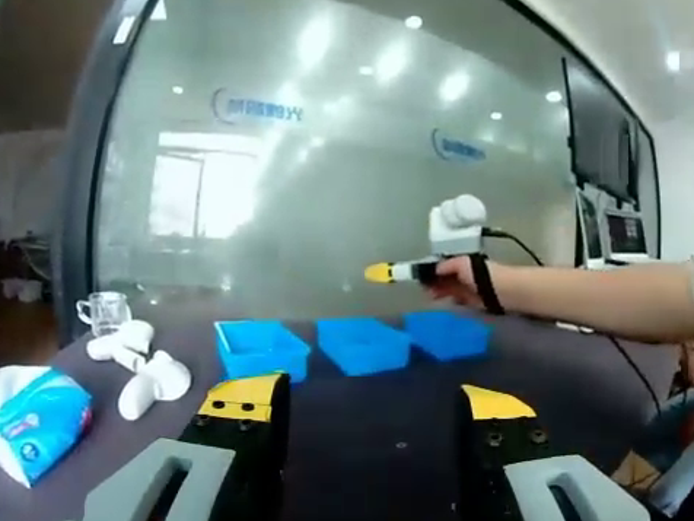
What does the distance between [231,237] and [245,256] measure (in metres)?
0.058

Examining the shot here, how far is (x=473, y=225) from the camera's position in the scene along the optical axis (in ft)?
1.180

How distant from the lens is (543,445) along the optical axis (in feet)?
0.197

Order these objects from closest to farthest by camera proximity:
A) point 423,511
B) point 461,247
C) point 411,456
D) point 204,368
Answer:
point 423,511 < point 411,456 < point 461,247 < point 204,368

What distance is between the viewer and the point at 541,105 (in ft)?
3.533

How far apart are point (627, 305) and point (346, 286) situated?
66.3 cm

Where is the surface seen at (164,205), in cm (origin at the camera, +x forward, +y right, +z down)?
(65.0, -44.8, -12.9)

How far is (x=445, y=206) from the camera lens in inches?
14.98

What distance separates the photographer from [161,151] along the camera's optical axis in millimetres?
633

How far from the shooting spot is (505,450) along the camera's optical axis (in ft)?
0.208

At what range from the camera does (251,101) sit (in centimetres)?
69.3

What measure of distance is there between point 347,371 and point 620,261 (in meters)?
1.237

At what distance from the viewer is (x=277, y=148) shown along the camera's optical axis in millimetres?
728

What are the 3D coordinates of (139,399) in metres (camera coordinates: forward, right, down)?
(0.264, -0.236, 0.155)

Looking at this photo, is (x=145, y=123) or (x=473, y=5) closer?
(x=145, y=123)

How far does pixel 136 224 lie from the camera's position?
24.72 inches

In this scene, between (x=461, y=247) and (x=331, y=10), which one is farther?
(x=331, y=10)

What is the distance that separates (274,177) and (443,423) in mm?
646

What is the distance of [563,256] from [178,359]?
1.476 metres

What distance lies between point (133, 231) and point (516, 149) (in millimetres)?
1296

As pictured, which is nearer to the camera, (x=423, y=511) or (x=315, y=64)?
(x=423, y=511)

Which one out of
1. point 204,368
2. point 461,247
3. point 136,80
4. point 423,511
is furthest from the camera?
point 136,80

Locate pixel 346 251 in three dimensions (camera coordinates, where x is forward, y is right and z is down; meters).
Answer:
(0.811, -0.002, -0.023)
